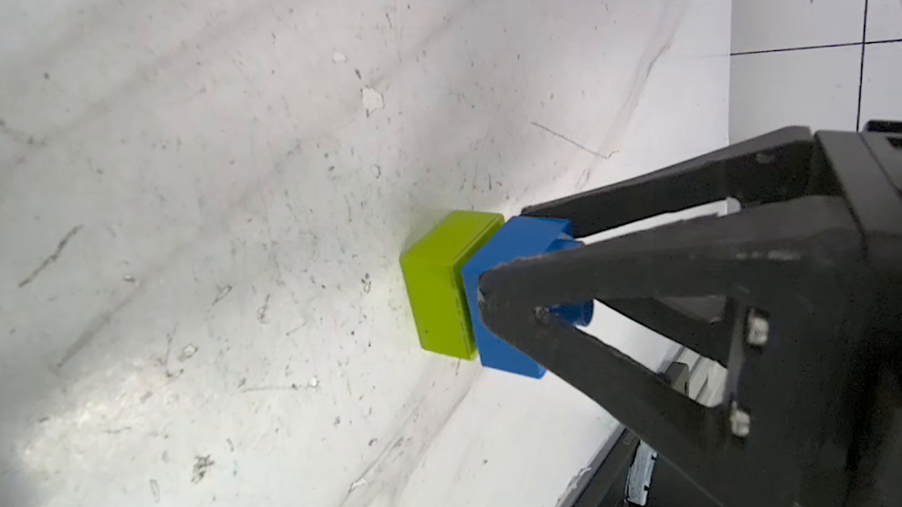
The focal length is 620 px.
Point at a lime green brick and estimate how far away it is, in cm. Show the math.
Location: (430, 262)
Endpoints: (429, 350), (457, 211)
Span in pixels = √((457 − 429)² + (350 − 211)²) = 142 px
True span ≈ 4.2 cm
Depth = focal length × true span / span in pixels = 620 × 4.2 / 142 = 18.3 cm
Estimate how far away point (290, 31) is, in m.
0.144
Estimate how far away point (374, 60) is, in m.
0.168
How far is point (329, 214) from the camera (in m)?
0.159
